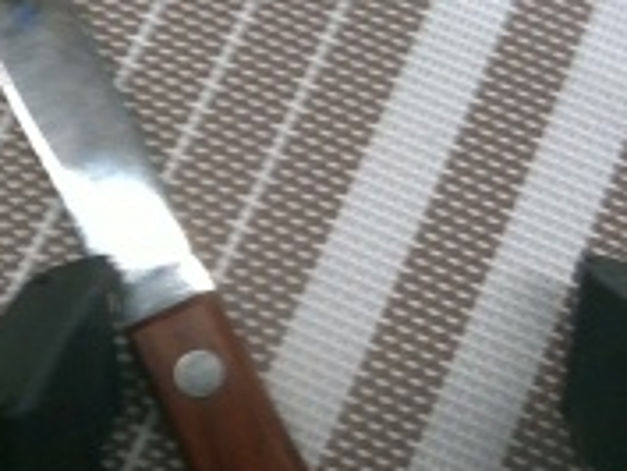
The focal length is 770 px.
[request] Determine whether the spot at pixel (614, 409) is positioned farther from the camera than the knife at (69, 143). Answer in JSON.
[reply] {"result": false}
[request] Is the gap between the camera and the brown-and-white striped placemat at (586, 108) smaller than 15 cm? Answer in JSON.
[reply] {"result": true}
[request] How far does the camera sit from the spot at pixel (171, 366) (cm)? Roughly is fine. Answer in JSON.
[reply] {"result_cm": 8}
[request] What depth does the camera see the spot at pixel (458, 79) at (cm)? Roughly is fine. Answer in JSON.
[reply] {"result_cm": 12}
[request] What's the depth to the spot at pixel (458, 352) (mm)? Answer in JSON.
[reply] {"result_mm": 107}
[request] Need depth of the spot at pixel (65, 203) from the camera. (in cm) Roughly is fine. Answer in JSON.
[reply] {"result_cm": 11}
